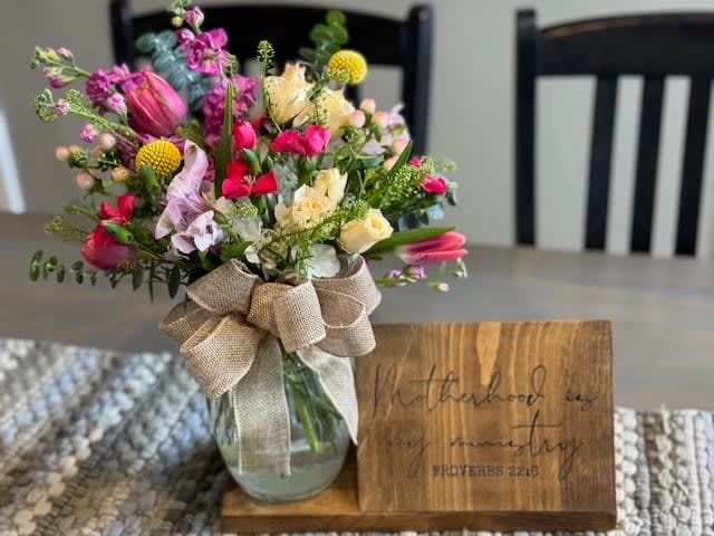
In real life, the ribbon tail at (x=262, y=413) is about 4in long.
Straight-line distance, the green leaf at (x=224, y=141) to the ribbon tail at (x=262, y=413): 8in.
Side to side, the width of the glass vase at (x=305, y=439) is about 4in.
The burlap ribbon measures 6in across.
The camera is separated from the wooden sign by 40in.
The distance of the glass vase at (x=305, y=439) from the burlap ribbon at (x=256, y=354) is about 4in.
